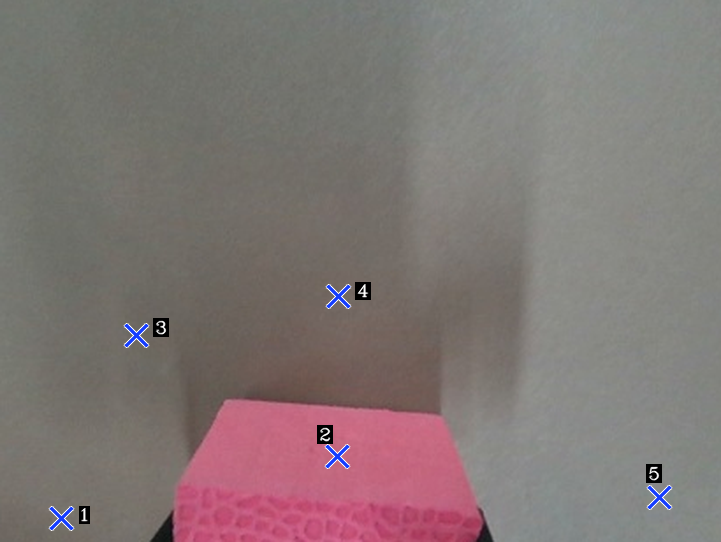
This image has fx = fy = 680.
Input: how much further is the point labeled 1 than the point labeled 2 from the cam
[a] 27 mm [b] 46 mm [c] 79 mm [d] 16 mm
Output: b
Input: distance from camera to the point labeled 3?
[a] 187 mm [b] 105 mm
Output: a
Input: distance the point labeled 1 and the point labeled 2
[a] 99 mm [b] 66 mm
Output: a
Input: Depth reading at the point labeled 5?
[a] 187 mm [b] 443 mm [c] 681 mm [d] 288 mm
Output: a
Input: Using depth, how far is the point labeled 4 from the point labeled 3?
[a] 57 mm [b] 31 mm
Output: a
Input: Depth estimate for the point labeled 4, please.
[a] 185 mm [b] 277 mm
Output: a
